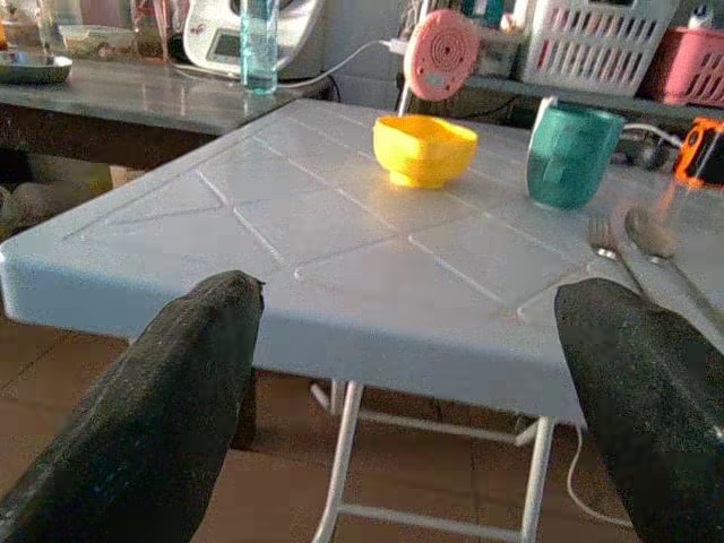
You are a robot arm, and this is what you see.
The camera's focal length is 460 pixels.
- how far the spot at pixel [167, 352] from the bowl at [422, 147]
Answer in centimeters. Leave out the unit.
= 37.0
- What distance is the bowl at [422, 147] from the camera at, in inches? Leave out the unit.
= 16.1
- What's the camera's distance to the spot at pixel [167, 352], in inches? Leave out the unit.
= 2.7
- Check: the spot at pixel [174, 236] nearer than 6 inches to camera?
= no
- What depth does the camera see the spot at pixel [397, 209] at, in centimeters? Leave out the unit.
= 40.5
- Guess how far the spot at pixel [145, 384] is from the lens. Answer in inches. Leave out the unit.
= 2.4
